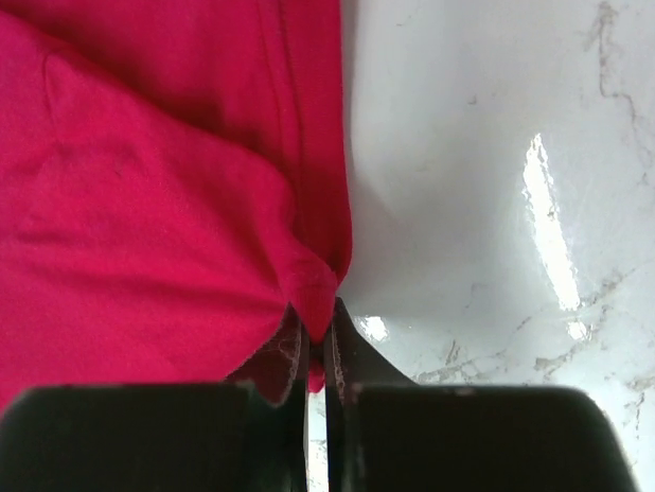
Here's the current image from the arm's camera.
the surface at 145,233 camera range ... 15.5 cm
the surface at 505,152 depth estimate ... 11.6 cm
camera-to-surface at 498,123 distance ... 11.4 cm
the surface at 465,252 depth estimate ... 13.0 cm
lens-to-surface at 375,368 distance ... 8.4 cm
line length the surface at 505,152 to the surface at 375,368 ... 7.3 cm
